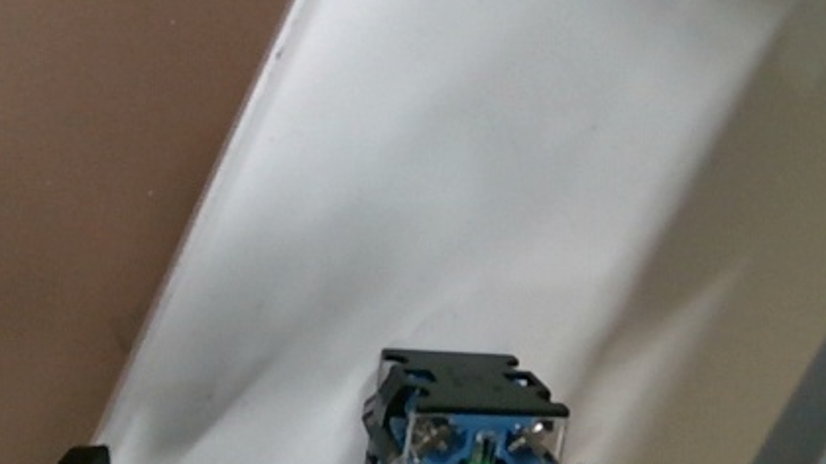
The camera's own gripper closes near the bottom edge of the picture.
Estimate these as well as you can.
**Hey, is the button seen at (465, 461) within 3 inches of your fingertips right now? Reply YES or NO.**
YES

